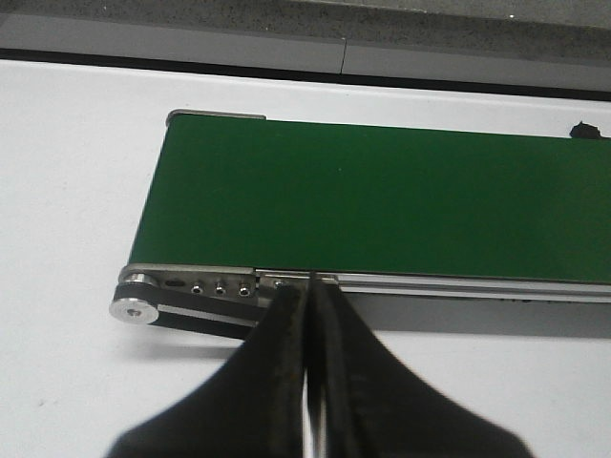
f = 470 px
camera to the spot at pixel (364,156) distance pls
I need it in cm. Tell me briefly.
Close to 37.2 cm.
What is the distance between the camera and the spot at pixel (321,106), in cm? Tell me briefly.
Around 52.6 cm.
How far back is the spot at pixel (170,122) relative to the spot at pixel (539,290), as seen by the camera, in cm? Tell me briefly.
About 7.5 cm.
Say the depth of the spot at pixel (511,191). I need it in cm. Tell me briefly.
35.8 cm or so.
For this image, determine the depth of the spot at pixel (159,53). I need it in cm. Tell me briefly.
53.7 cm, roughly.
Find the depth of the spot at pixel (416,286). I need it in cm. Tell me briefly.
It's roughly 30.4 cm from the lens.
